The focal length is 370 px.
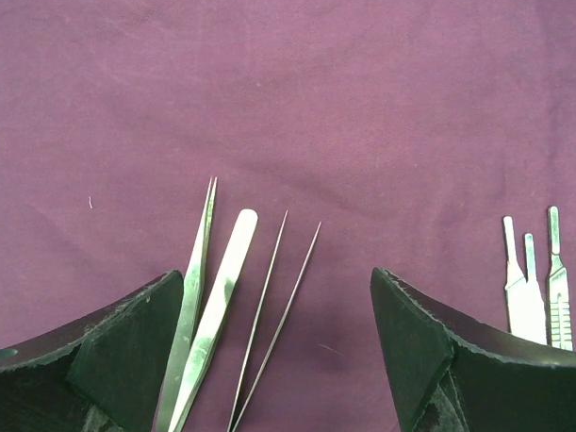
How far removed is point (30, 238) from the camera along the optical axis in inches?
7.49

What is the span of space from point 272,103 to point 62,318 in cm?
15.3

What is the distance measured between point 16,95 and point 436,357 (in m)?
0.227

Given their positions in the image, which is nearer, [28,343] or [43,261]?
[28,343]

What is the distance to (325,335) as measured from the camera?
179 millimetres

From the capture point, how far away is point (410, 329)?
10.0 cm

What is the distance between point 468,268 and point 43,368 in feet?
0.559

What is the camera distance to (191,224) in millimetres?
184

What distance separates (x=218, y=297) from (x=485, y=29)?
18.5 cm

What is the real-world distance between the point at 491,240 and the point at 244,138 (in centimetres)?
13.0

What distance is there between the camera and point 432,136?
0.177 metres

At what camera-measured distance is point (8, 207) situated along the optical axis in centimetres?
19.1

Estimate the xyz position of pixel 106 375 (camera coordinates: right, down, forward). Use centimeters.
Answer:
(-4.3, 3.8, 8.7)

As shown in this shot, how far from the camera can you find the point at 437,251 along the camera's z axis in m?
0.176

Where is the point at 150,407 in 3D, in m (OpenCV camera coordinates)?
(-0.043, 0.059, 0.114)

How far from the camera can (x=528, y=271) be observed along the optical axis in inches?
6.79

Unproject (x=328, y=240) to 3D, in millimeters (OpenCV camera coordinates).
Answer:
(20, 12, 180)

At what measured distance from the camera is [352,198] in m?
0.179

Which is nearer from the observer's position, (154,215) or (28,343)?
(28,343)

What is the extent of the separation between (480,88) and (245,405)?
0.193 meters
